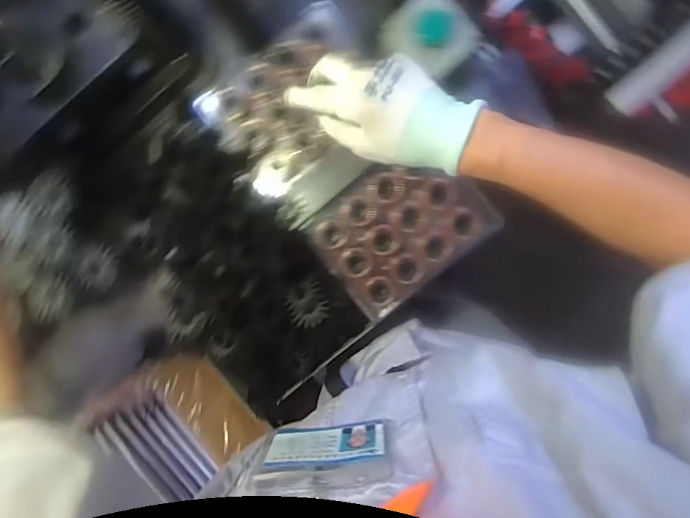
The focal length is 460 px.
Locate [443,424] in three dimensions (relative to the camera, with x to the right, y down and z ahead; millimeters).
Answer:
(72, 121, 340)

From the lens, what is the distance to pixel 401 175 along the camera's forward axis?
0.576 m

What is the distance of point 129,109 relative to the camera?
0.562 m

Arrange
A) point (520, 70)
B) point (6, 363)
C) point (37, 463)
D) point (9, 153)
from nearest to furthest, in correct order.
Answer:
point (37, 463) < point (6, 363) < point (9, 153) < point (520, 70)

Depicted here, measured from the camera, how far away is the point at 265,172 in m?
0.565

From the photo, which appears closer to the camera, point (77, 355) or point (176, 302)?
point (176, 302)

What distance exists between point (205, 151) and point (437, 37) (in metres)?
0.290

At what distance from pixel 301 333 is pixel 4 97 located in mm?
419

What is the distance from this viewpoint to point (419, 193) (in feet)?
1.884

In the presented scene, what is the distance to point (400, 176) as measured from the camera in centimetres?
57.6

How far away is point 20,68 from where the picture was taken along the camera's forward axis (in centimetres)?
45.8

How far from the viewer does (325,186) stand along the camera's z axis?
1.947 feet

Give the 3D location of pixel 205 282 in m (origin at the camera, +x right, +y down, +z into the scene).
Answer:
(-0.167, 0.028, 0.554)

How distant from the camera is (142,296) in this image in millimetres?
614

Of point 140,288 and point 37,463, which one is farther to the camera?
point 140,288

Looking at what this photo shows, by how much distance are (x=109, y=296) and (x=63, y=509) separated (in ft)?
1.203

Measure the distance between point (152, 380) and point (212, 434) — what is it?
0.108 metres

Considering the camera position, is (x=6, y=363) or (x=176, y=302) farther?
(x=176, y=302)

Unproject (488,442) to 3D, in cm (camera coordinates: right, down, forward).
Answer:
(9.0, 11.5, 29.1)

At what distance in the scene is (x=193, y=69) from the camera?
577 millimetres

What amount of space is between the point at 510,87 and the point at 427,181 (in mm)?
494

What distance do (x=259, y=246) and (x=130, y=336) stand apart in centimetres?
24.5

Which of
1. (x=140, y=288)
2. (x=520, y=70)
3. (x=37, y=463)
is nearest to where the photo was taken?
(x=37, y=463)
